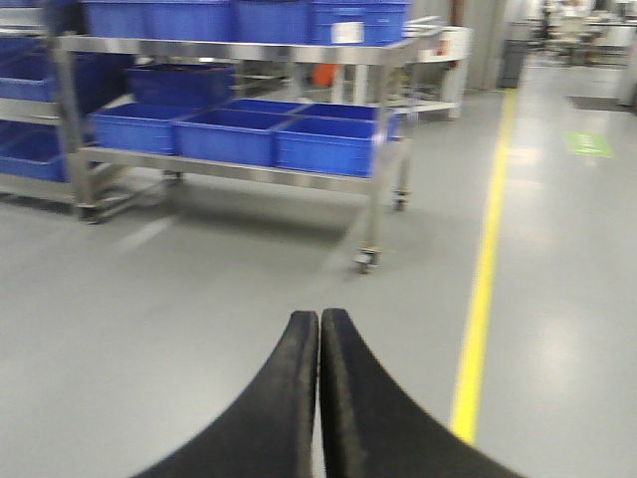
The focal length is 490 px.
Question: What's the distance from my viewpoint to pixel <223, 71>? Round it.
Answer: about 2.6 m

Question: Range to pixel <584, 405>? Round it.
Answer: about 1.4 m

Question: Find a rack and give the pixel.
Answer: <238, 168>

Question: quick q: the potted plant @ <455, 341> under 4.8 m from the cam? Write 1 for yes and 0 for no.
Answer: I don't see any potted plant in this image.

